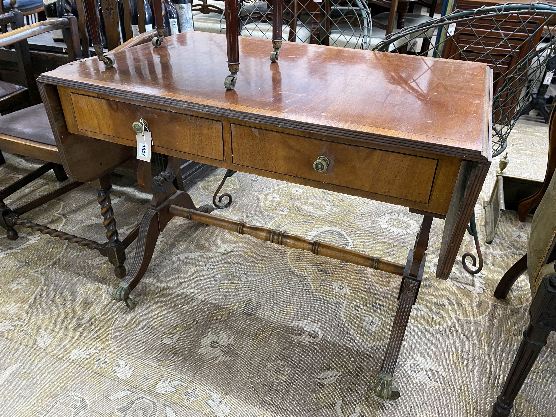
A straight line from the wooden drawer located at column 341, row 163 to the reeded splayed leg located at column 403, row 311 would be 0.45 metres long.
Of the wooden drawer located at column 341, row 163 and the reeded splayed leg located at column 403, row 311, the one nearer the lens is the wooden drawer.
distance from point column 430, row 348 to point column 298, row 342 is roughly 0.33 metres
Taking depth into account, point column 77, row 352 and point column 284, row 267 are 0.62 metres apart.
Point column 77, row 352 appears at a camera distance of 1.33 metres.
